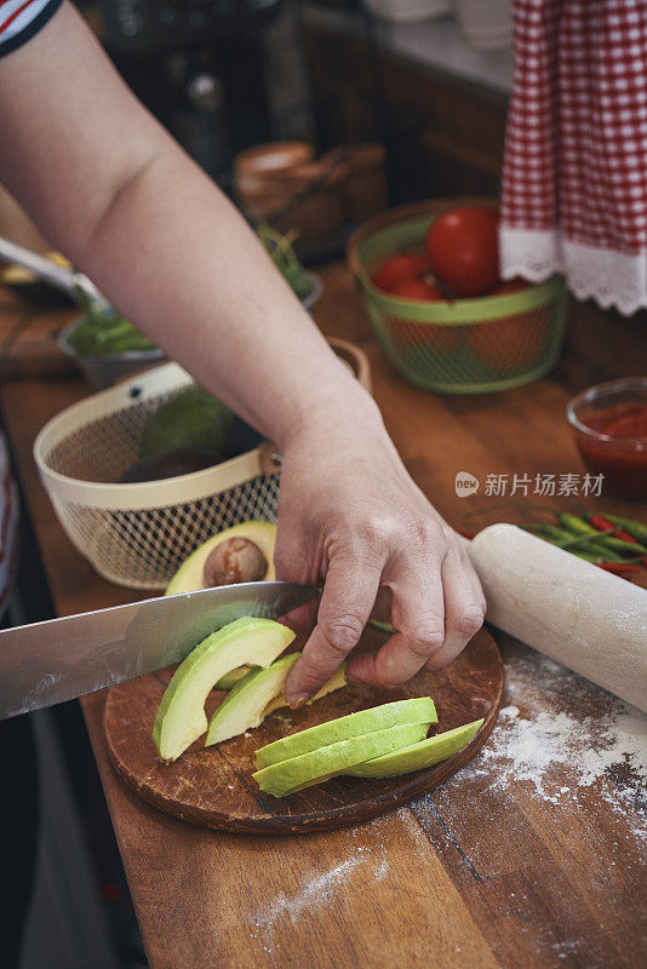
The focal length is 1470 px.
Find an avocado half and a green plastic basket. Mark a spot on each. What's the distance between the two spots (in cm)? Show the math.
Avocado half: pixel (202, 552), depth ≈ 96.9 cm
Green plastic basket: pixel (457, 325), depth ≈ 115.3 cm
Offset across the image ≈ 25.2 cm
Depth offset = 115.3 − 96.9 = 18.4 cm
Distance = √(offset across the image² + depth offset²) = √(25.2² + 18.4²) = 31.2 cm
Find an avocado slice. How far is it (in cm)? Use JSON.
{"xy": [348, 728], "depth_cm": 83.5}
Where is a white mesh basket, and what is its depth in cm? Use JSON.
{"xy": [148, 508], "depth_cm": 99.0}
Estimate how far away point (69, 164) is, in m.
0.97
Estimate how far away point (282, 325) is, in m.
0.94
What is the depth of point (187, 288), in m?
0.96
